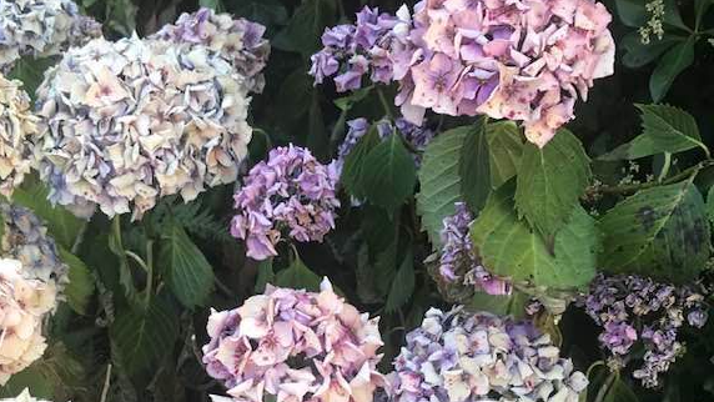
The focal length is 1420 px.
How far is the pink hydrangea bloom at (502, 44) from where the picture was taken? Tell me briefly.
The range from the camera to the pink hydrangea bloom at (502, 44) is 96.2 centimeters.
